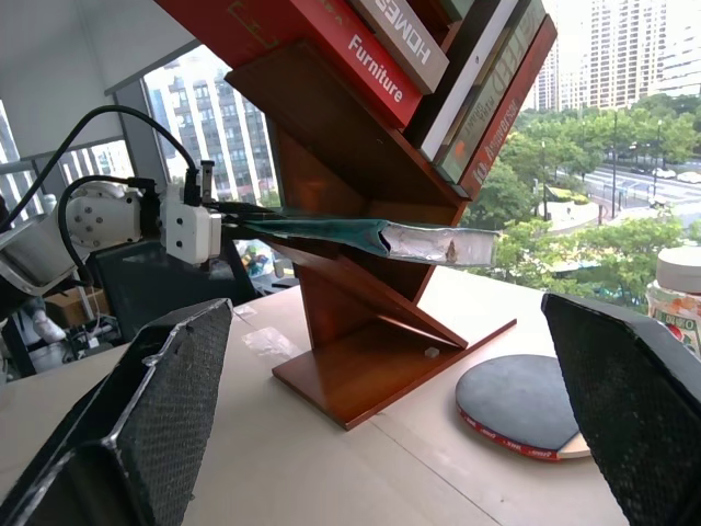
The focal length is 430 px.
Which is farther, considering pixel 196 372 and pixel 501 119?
pixel 501 119

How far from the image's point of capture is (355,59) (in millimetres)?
334

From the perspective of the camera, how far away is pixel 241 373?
0.55 m

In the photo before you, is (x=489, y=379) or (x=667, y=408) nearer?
(x=667, y=408)

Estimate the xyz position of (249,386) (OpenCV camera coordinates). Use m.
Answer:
(-0.115, 0.149, 0.519)

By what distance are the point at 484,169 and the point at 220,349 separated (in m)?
0.41

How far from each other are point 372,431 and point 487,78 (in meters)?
0.36

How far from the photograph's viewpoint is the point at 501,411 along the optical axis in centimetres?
40.2

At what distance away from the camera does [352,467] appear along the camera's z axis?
37.0 cm

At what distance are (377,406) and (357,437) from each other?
46 millimetres

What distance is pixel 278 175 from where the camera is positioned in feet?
1.60

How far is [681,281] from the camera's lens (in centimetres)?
33.3

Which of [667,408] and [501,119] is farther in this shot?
[501,119]

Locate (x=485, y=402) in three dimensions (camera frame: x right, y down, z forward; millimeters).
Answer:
(137, 136, 418)

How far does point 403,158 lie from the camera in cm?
40.1

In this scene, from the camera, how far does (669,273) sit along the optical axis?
13.44 inches
